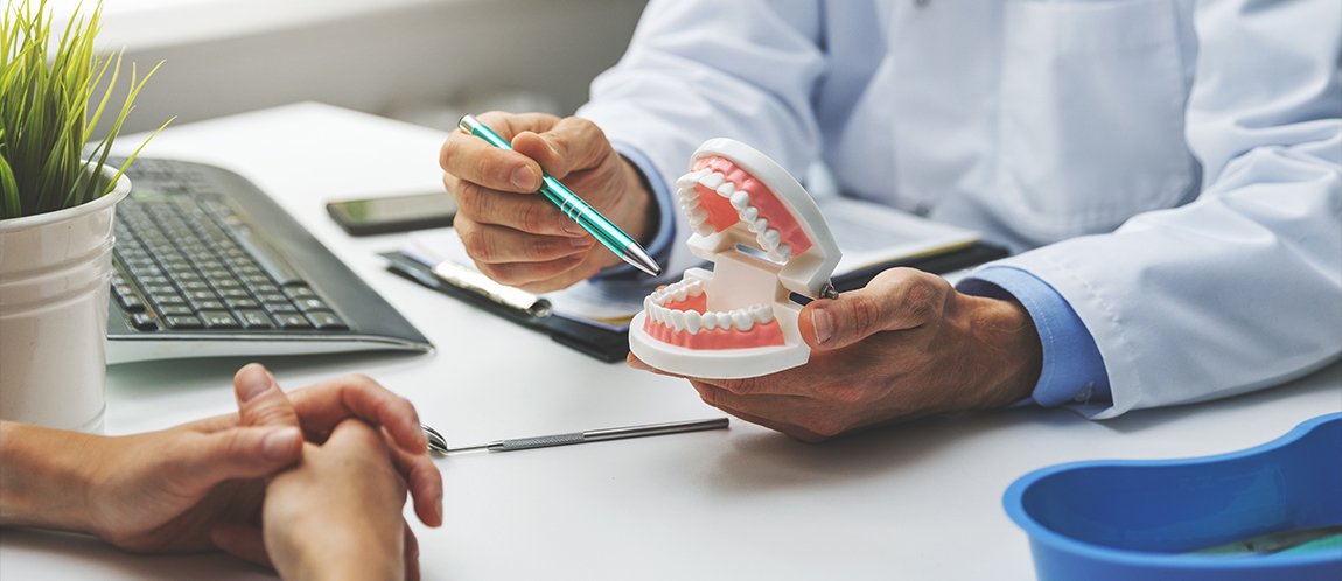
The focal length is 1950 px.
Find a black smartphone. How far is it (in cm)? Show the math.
Position in the image: (393, 214)
Edges: (331, 217), (455, 209)
Size in the image = √((455 − 331)² + (217 − 209)²) = 124 px
Real size ≈ 10.5 cm
Distance = focal length × real size ÷ size in the image = 1950 × 10.5 ÷ 124 = 165.1 cm
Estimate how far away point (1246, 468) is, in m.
1.028
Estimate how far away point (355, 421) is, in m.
1.004
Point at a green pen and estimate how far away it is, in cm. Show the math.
Position in the image: (574, 207)
Edges: (462, 116), (661, 271)
Size in the image = √((661 − 462)² + (271 − 116)²) = 252 px
Real size ≈ 15.9 cm
Distance = focal length × real size ÷ size in the image = 1950 × 15.9 ÷ 252 = 123.0 cm
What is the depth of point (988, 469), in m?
1.144
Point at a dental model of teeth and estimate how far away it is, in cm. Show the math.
Position in the image: (742, 273)
Edges: (707, 375), (771, 160)
Size in the image = √((771 − 707)² + (375 − 160)²) = 224 px
Real size ≈ 12.6 cm
Distance = focal length × real size ÷ size in the image = 1950 × 12.6 ÷ 224 = 109.7 cm
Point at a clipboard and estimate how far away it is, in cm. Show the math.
Position in the image: (549, 323)
Edges: (381, 253), (627, 354)
Size in the image = √((627 − 381)² + (354 − 253)²) = 266 px
Real size ≈ 18.4 cm
Distance = focal length × real size ÷ size in the image = 1950 × 18.4 ÷ 266 = 134.9 cm
